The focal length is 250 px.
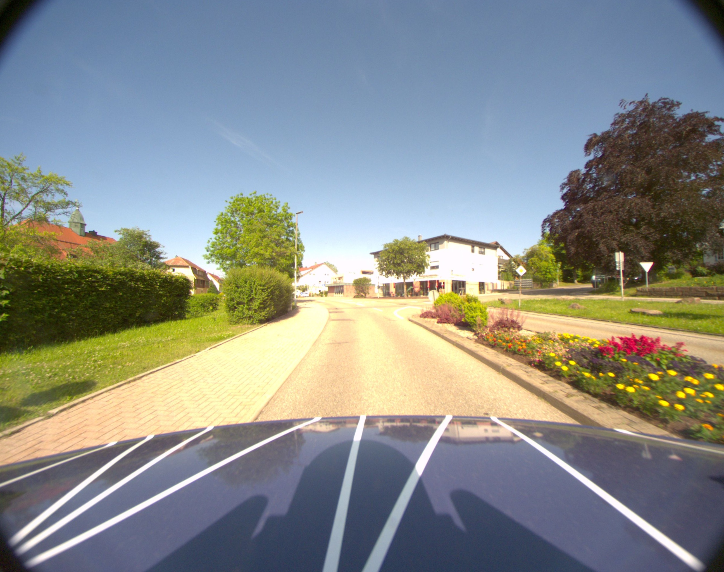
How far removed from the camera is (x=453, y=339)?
7049 millimetres

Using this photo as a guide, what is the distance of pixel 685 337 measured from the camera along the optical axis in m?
7.33

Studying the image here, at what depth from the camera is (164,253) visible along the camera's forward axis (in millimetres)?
24345

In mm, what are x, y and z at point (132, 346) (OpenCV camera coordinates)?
(-5924, 1474, 6519)

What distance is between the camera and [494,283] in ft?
143

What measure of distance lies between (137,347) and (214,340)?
1711mm

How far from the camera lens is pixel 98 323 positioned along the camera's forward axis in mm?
7750

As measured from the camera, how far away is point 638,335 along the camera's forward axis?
807 centimetres

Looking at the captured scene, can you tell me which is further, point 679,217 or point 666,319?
point 679,217

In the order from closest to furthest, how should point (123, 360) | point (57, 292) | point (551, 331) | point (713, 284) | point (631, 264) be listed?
point (123, 360) < point (57, 292) < point (551, 331) < point (713, 284) < point (631, 264)

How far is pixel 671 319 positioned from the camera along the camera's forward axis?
8.86m

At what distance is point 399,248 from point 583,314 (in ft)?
73.1

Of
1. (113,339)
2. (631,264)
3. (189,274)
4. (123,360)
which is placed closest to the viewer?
(123,360)

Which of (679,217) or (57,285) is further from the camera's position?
(679,217)

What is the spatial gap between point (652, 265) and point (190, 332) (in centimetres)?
3089

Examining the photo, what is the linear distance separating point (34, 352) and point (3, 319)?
3.37 feet

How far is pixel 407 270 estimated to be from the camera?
108 feet

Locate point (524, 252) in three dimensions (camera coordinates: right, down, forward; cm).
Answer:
(3131, -695, 4927)

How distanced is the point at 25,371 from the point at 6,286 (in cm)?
248

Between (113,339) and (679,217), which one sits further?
(679,217)

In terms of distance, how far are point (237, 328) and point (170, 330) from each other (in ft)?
7.05

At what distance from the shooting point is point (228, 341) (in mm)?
6974

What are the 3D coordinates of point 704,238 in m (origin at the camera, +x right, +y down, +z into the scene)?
(24.94, -3.70, 18.58)
